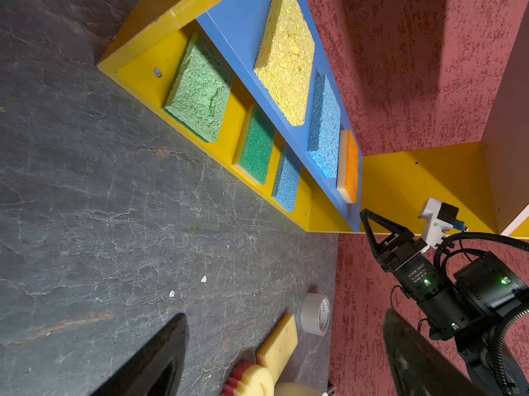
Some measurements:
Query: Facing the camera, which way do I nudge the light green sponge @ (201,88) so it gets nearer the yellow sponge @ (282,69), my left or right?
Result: left
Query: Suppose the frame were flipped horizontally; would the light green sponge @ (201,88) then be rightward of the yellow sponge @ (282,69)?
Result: yes
